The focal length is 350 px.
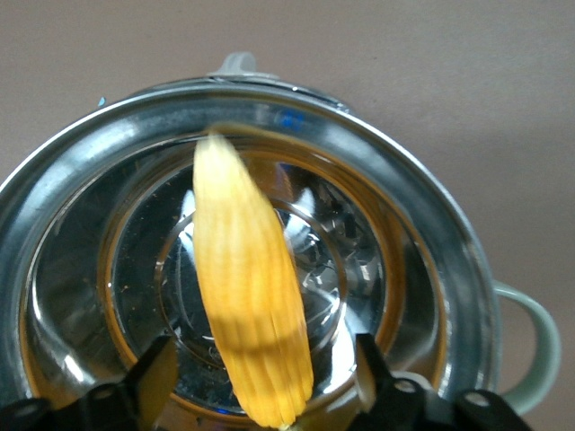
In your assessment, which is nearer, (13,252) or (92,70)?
(13,252)

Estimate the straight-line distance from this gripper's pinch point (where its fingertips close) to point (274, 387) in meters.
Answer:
0.032

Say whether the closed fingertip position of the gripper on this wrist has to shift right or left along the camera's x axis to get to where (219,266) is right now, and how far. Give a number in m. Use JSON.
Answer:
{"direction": "left", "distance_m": 0.022}

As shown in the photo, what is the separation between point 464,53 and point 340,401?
254 millimetres

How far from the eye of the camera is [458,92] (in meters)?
0.255

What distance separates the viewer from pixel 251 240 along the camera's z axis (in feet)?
0.522

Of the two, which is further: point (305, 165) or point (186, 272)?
point (186, 272)

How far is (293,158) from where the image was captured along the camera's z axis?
0.177m

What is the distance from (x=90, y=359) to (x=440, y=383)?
0.186 m

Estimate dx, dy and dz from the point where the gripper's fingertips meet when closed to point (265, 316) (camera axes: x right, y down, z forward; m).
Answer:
(-0.001, -0.012, 0.004)

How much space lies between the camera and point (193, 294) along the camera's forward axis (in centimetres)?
21.3

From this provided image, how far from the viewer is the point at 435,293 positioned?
15.7 centimetres

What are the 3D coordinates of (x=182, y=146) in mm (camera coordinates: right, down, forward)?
(-49, -32, 158)

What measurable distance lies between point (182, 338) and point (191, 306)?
2.2 centimetres

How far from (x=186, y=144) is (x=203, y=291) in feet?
0.229

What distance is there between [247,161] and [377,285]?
0.099 metres

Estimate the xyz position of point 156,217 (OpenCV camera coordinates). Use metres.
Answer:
(-0.076, 0.000, 0.198)

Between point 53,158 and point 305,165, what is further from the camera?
point 305,165

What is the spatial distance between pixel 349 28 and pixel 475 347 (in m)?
0.219

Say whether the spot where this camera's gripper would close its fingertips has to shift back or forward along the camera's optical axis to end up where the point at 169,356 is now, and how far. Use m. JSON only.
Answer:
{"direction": "back", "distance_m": 0.020}

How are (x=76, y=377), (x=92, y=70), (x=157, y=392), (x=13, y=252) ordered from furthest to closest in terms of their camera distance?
(x=92, y=70) > (x=76, y=377) > (x=13, y=252) > (x=157, y=392)

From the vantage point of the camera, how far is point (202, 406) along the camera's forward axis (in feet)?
0.683

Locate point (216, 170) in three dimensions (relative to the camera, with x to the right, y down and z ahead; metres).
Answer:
(-0.032, -0.021, 0.153)

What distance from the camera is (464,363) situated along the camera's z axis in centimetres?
15.3

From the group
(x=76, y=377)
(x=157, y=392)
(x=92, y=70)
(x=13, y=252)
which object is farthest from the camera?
(x=92, y=70)

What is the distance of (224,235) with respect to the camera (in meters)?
0.158

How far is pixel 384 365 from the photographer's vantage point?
0.404 feet
